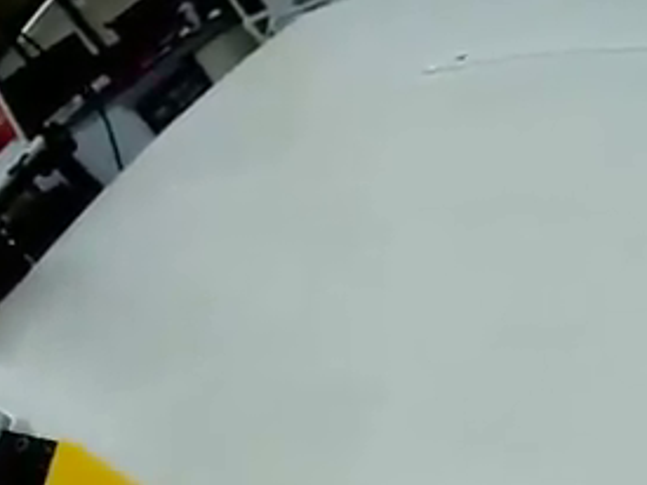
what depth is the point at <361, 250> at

261 mm

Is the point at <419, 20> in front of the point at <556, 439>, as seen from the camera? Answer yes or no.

no

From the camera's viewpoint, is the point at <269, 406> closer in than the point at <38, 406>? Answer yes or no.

yes

